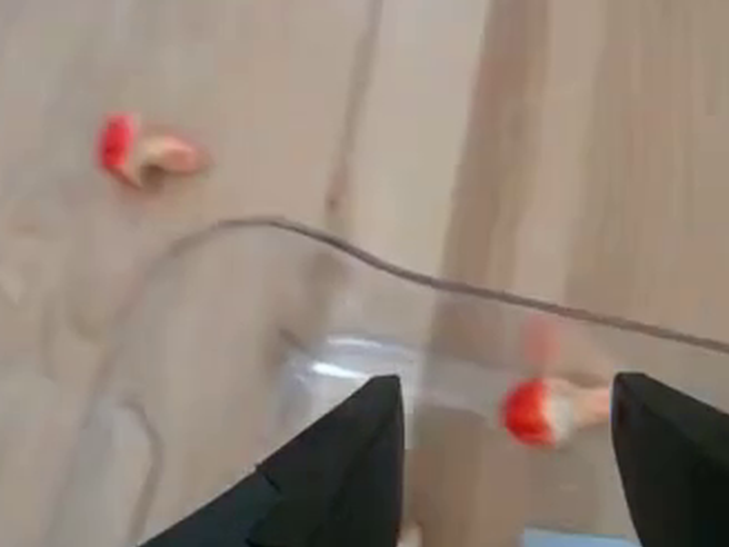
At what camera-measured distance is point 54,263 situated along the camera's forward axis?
283 mm

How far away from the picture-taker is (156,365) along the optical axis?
0.888 ft

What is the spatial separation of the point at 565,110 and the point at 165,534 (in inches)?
9.81

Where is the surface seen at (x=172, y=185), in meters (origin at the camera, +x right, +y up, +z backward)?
(-0.073, 0.034, -0.285)

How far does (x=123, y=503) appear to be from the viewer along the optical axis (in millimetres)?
261

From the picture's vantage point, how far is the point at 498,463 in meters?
0.248

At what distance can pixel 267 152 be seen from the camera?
285mm

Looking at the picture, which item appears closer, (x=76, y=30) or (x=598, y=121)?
(x=598, y=121)

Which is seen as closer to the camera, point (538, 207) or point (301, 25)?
point (538, 207)

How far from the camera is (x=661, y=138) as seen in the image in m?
0.271

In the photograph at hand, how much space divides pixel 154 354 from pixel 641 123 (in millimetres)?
205

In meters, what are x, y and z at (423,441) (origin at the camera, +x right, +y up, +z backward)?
(0.021, -0.059, -0.252)

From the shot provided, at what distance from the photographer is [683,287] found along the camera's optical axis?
25.8 centimetres

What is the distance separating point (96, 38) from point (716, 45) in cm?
24.9

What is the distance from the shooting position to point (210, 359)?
0.269m

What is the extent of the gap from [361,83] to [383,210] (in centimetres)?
5.3

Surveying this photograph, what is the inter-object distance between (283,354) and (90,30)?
155 millimetres

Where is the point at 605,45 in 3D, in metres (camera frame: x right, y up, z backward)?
(0.097, 0.091, -0.282)

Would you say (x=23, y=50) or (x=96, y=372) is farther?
(x=23, y=50)

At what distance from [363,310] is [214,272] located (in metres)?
0.058

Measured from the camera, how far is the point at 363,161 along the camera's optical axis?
28.0 cm

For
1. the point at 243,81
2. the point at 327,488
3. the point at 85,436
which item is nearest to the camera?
the point at 327,488

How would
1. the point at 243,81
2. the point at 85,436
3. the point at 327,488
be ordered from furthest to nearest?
the point at 243,81 → the point at 85,436 → the point at 327,488
